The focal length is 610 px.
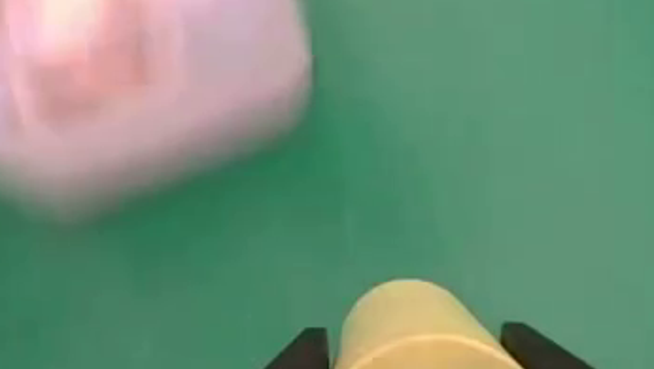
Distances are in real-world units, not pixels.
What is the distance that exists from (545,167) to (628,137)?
0.026 m

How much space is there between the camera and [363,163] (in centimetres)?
19.8

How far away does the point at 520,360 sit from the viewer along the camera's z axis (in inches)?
3.44

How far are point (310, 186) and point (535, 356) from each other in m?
0.121

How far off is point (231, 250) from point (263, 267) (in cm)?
1.3

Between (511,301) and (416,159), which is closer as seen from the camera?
(511,301)

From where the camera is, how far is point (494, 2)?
0.214 m

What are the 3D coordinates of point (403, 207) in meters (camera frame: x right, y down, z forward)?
(0.024, 0.007, 0.188)

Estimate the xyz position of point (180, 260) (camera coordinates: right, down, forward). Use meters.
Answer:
(-0.047, 0.025, 0.198)

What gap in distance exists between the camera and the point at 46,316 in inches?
7.85

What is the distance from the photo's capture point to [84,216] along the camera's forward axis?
8.44 inches

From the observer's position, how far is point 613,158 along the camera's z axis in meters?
0.180

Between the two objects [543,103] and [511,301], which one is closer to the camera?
[511,301]

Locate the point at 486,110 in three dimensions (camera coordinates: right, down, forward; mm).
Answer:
(51, -23, 197)

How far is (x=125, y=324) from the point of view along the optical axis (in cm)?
19.2

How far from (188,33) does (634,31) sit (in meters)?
0.138

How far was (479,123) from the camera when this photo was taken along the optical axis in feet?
0.641

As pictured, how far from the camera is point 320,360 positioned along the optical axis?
8.8cm

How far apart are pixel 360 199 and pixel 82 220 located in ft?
0.320

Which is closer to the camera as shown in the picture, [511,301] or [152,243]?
[511,301]

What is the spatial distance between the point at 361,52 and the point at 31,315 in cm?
14.2
